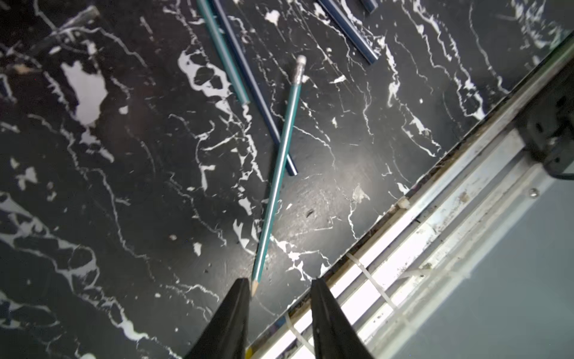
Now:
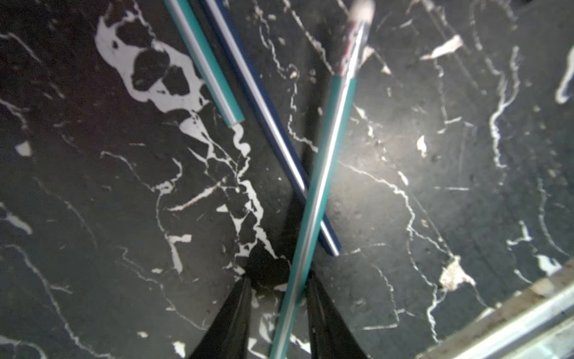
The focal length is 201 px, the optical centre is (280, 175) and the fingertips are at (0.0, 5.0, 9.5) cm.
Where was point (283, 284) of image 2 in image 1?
[266, 199]
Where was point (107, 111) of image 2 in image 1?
[177, 93]
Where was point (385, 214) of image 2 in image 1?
[320, 157]
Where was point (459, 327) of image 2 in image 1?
[366, 228]
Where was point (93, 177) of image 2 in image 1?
[161, 128]
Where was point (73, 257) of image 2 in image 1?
[137, 178]
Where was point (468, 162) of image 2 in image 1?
[356, 131]
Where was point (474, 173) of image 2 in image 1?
[359, 137]
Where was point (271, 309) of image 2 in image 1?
[259, 216]
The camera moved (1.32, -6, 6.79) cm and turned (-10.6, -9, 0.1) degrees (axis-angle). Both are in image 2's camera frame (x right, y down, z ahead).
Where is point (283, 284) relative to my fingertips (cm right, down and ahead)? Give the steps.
Same point in image 1: (266, 199)
Lens distortion: small
Corrected for the turn = (266, 199) rotated by (10.6, 9, -0.1) degrees = (298, 162)
Parallax in y = 162 − 284 = -122 px
Pixels from centre = 162 − 175 = -13 px
Depth = (focal length × move down − pixels from centre × move ahead) / parallax = (201 × (-6) − (-13) × 6.79) / (-122) = (-1206 − (-88.27)) / (-122) = -1117.73 / (-122) = 9.2 cm
Right of the camera ≈ 0.1 cm
Down from the camera ≈ 4.7 cm
From the fingertips = (right, down, depth) − fingertips = (0.1, 4.7, 9.2) − (0.0, 5.0, 9.5) = (0.1, -0.3, -0.3) cm
If I closed now, would that point be between the fingertips? yes
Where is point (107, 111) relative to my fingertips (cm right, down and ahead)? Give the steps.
Same point in image 1: (177, 93)
Lens distortion: small
Corrected for the turn = (177, 93) rotated by (10.6, 9, -0.1) degrees = (206, 53)
Parallax in x = 206 − 107 = 99 px
Pixels from centre = 206 − 280 = -74 px
Depth = (focal length × move right − pixels from centre × move ahead) / parallax = (201 × 1.32 − (-74) × 6.79) / 99 = (265.32 − (-502.46)) / 99 = 767.78 / 99 = 7.8 cm
Right of the camera ≈ -6.7 cm
Down from the camera ≈ -2.3 cm
From the fingertips = (right, down, depth) − fingertips = (-6.7, -2.3, 7.8) − (0.0, 5.0, 9.5) = (-6.7, -7.3, -1.7) cm
If I closed now, would that point be between the fingertips? no
